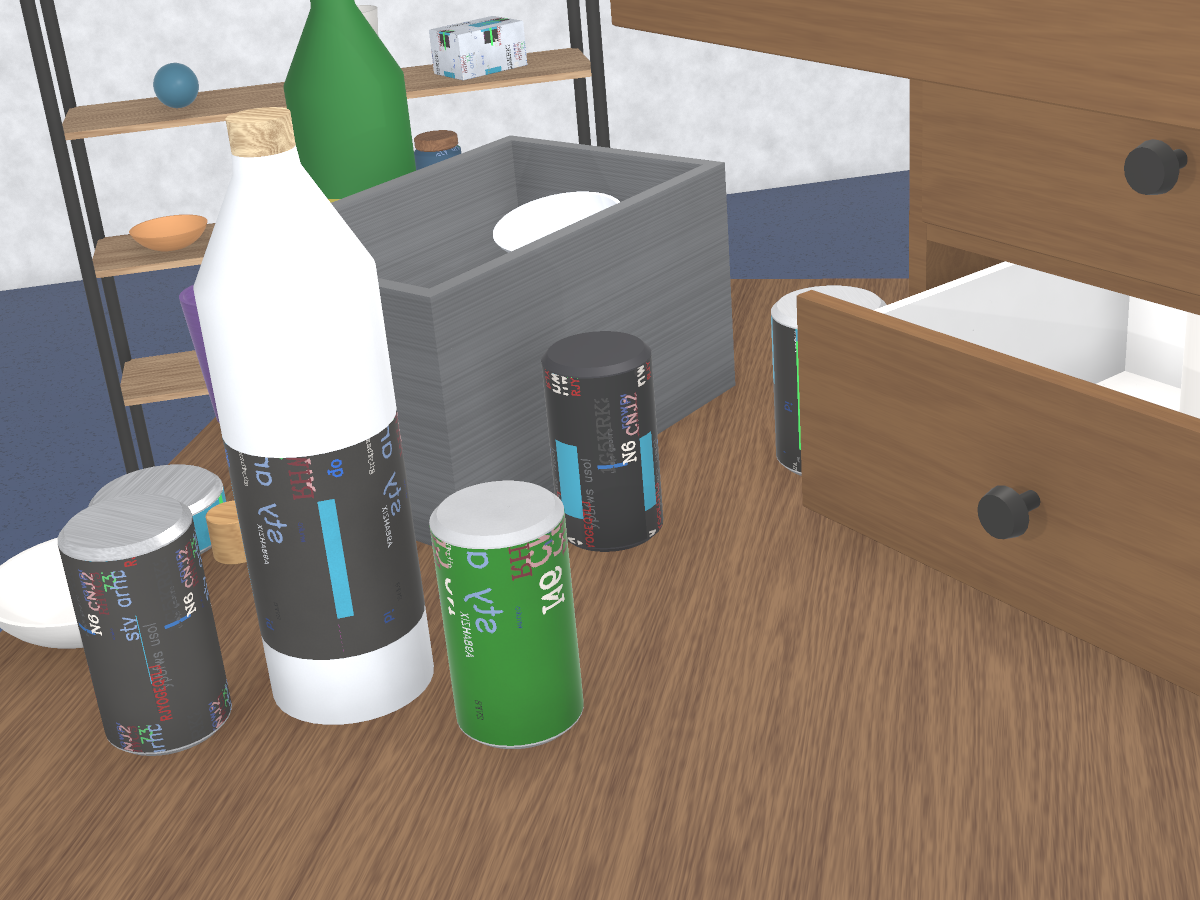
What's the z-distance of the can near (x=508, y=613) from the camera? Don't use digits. thirty-one inches
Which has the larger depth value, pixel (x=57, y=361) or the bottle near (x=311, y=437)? pixel (x=57, y=361)
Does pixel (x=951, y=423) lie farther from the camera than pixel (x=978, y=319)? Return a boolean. false
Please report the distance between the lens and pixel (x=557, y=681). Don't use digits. thirty-two inches
